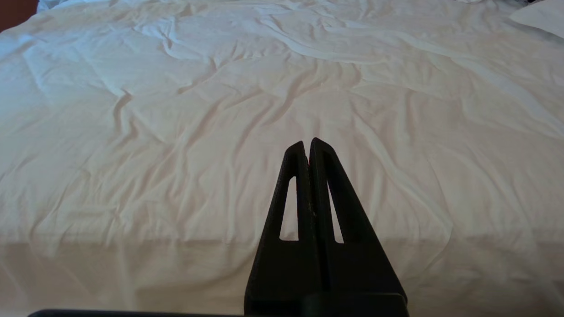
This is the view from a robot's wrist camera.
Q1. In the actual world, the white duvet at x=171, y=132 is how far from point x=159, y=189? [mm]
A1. about 115 millimeters

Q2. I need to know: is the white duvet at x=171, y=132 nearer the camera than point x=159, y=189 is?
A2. nope

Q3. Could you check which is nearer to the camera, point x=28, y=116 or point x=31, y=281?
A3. point x=31, y=281

